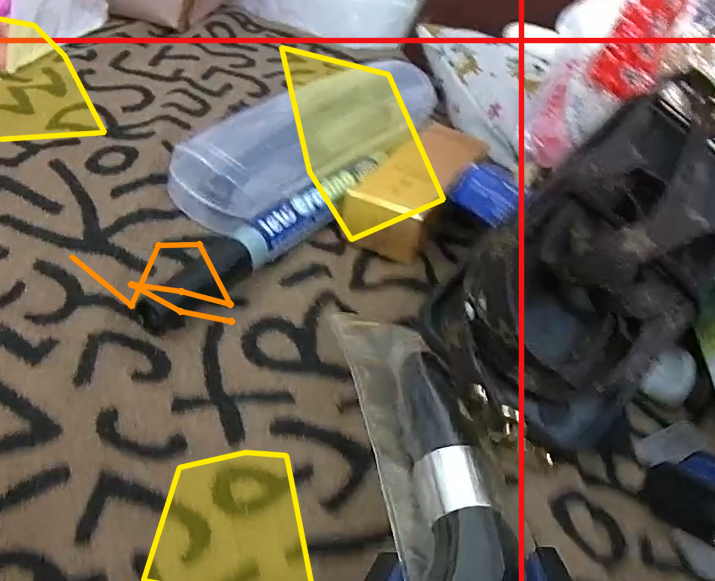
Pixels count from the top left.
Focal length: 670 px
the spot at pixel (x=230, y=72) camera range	34.8 centimetres
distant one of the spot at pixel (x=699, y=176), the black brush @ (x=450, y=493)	The spot at pixel (x=699, y=176)
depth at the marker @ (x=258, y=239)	23.1 centimetres
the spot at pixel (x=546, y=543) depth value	18.3 centimetres
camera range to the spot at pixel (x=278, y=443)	18.6 centimetres
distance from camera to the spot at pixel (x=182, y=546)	15.3 centimetres
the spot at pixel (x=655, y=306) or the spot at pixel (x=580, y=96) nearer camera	The spot at pixel (x=655, y=306)
